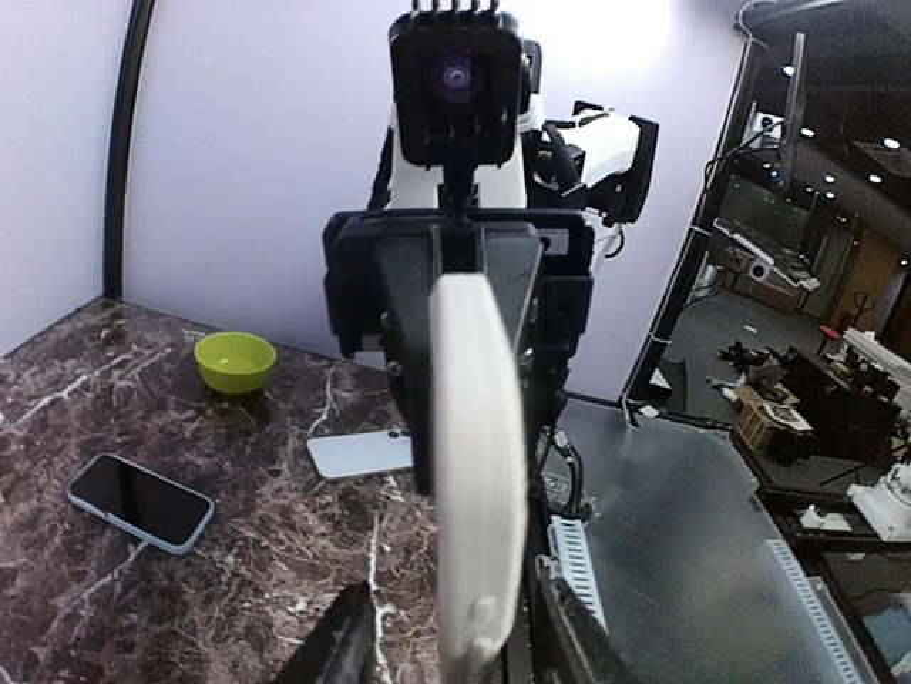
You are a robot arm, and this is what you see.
The distance from the fingertips to the white-rimmed phone is 0.440 metres.
